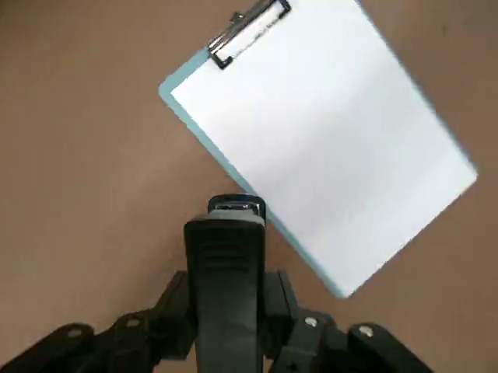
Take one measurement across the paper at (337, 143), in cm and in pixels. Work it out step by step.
Actual span: about 27.8 cm
Edges: (257, 42), (412, 237)
Span in pixels = sqrt((412 - 257)^2 + (237 - 42)^2) = 249 px
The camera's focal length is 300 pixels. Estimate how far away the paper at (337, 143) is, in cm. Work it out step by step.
Depth = focal length * actual span / span in pixels = 300 * 27.8 / 249 = 33.5 cm
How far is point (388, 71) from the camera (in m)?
0.325
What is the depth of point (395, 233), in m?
0.346
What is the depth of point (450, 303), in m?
0.367
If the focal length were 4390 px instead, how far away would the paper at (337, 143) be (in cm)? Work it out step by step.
Depth = focal length * actual span / span in pixels = 4390 * 27.8 / 249 = 490.1 cm
